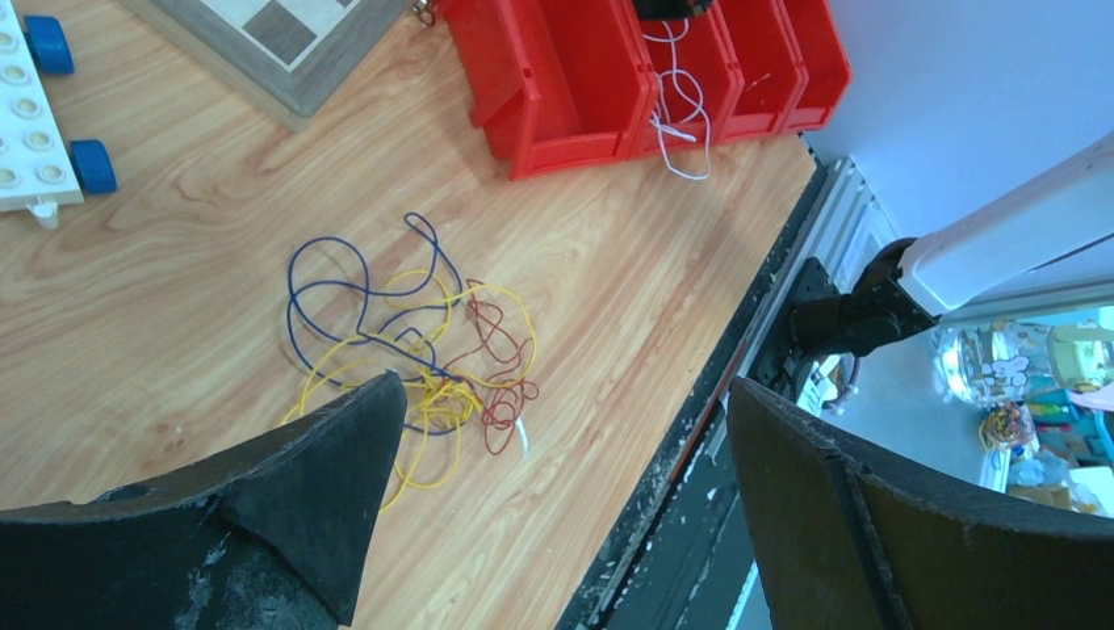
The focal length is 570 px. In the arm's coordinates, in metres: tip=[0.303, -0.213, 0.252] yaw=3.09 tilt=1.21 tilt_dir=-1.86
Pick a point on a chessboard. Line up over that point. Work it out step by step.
Chessboard: pixel (284, 46)
Spot straight below the gripper: (348, 430)
Error right in the picture ≈ -0.069 m
Error up in the picture ≈ 0.224 m
Picture right, in the arm's axes = (cos(yaw), sin(yaw)) = (cos(3.09), sin(3.09)) = (-0.999, 0.052)
Picture up, in the arm's axes = (-sin(yaw), cos(yaw)) = (-0.052, -0.999)
Move = error right × picture right + error up × picture up = -0.069 × (-0.999, 0.052) + 0.224 × (-0.052, -0.999) = (0.057, -0.227) m
New position = tip + move = (0.303, -0.213) + (0.057, -0.227) = (0.360, -0.440) m
Distance to move = √(0.057² + (-0.227)²) = 0.234 m
Already lined up (within 0.02 m)? 0.234 ≥ 0.02, so no
